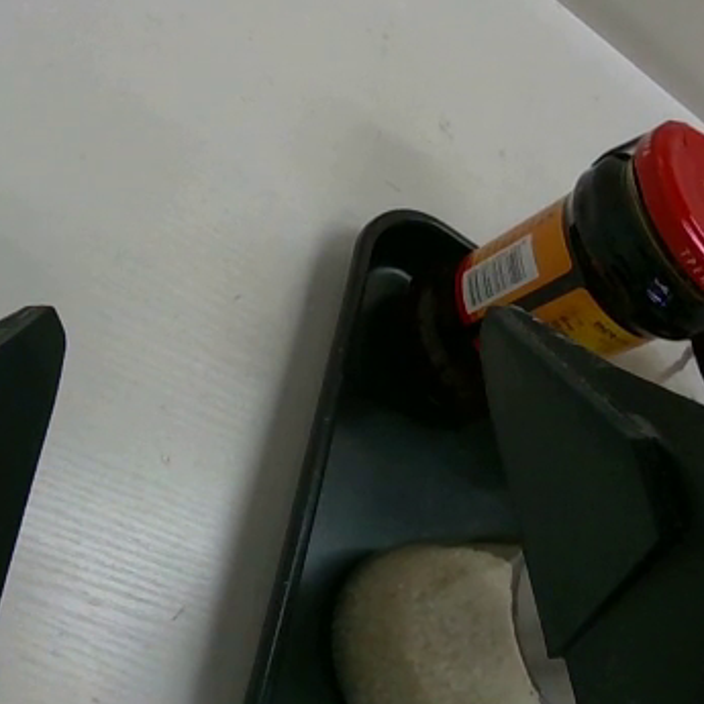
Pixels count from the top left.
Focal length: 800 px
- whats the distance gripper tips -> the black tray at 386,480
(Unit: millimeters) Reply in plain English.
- Around 171 mm, I'd say.
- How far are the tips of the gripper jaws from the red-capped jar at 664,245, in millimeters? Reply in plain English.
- The fingertips are 144 mm from the red-capped jar at 664,245.
